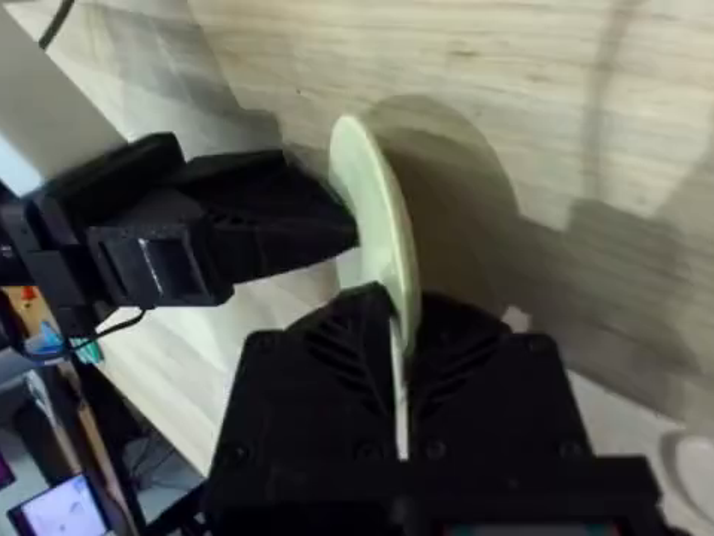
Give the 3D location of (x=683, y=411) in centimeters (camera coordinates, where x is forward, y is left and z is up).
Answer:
(17.6, -11.0, -4.8)

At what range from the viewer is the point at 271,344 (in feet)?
0.513

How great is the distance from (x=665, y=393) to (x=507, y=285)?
0.216 ft

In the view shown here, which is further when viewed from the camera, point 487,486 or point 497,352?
point 497,352

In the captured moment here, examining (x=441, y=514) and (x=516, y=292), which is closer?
(x=441, y=514)

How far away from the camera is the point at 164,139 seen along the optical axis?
0.926ft

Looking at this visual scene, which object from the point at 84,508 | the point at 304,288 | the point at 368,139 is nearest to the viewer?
the point at 368,139

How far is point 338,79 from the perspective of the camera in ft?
0.755

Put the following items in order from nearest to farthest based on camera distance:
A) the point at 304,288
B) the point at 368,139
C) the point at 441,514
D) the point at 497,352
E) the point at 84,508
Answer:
the point at 441,514
the point at 497,352
the point at 368,139
the point at 304,288
the point at 84,508

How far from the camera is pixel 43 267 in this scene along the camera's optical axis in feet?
0.754

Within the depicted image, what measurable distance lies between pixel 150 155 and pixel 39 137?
1.77 inches

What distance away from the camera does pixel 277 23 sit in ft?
0.797

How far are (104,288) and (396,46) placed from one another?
6.19 inches

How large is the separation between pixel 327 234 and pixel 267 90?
0.089 meters

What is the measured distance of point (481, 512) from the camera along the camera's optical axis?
0.333ft

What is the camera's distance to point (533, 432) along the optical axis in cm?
12.2

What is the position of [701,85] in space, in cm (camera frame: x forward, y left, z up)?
(13.5, -9.0, 4.8)

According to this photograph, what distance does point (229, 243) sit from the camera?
22.0cm

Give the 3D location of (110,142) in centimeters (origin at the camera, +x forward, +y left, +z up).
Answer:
(27.1, 11.9, 6.1)

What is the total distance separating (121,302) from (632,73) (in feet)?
0.696

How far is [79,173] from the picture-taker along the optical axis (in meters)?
0.239

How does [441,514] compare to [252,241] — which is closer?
[441,514]

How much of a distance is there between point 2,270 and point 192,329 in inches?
8.11
